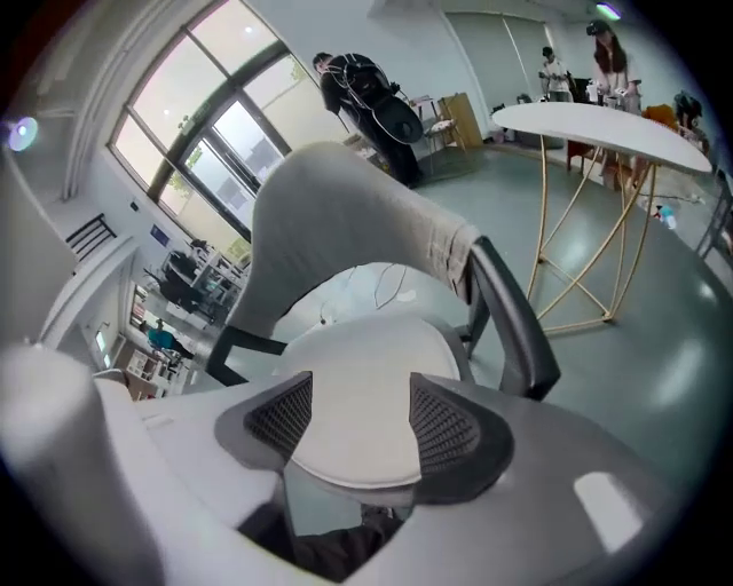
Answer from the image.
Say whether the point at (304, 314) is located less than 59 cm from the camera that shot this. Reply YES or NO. NO
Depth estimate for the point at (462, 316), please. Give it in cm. 69.3 cm
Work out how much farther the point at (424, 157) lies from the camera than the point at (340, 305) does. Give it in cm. 92.8 cm
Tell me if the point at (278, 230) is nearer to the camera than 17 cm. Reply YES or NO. NO
